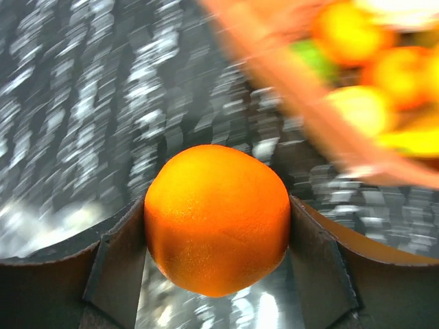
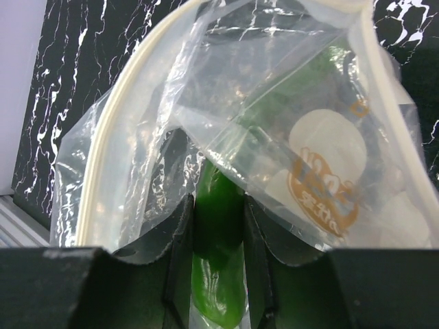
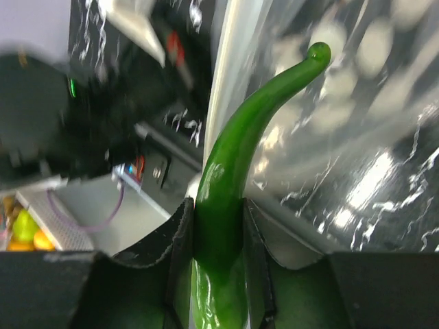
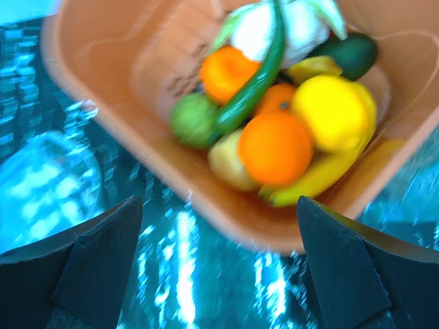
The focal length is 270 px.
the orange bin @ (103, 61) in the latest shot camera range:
14.4 inches
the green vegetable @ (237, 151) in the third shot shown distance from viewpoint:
5.1 inches
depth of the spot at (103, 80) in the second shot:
15.3 inches
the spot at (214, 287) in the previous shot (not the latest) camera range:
4.9 inches
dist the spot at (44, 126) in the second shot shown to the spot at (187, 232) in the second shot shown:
18.6 inches
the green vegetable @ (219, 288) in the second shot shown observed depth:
5.0 inches
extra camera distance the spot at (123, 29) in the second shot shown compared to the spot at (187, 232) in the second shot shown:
10.8 inches
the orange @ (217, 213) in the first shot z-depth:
4.1 inches
